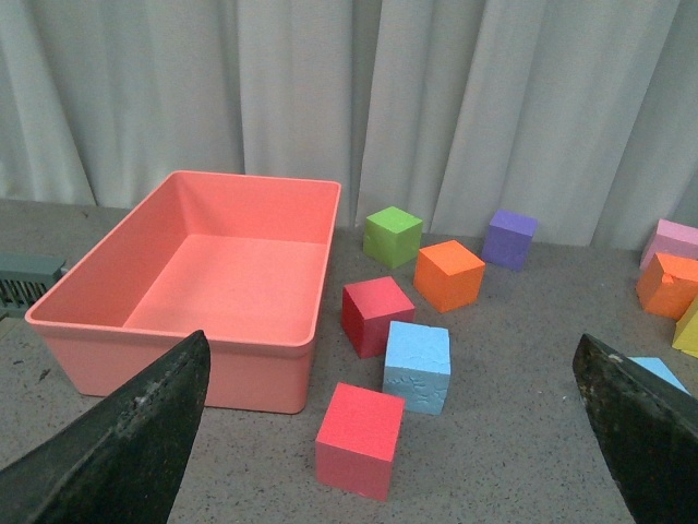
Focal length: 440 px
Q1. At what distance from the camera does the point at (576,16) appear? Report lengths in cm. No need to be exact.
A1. About 54 cm.

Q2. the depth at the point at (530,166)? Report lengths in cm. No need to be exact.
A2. Approximately 65 cm.

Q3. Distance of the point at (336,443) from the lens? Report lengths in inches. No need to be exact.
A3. Looks like 13 in.

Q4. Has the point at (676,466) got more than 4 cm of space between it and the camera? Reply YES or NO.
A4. YES.

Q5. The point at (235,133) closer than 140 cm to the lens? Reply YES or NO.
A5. YES.

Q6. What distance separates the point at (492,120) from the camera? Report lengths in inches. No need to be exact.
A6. 24 in from the camera.

